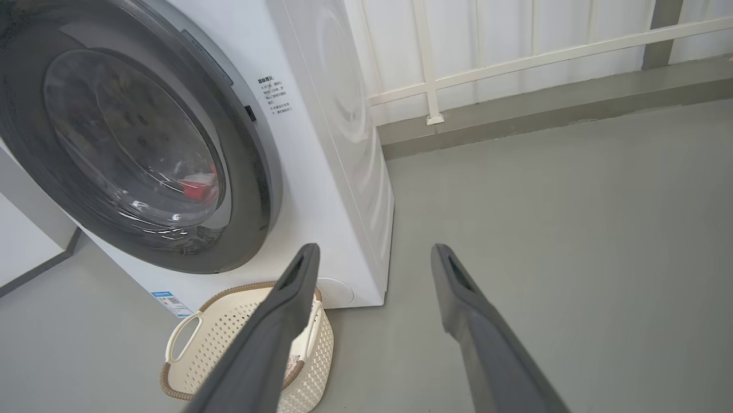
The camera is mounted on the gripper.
Give me the range from the camera to the pale railing at <524, 63>.
1049 mm.
Distance of the spot at <451, 125> from the lens?
1144 mm.
In this picture, how far from the camera is the spot at <433, 113>?
1165 mm.
What's the length of the vector from the spot at <70, 39> to the pale railing at <524, 63>?
1254 mm.
Which is at less depth: the spot at <256, 189> or the spot at <619, 262>?
The spot at <256, 189>.
What's the length of the vector from the spot at <619, 262> to the spot at <256, 189>?
678 mm.
How far does the spot at <394, 163> sit from the spot at <451, 125>?
277 mm.
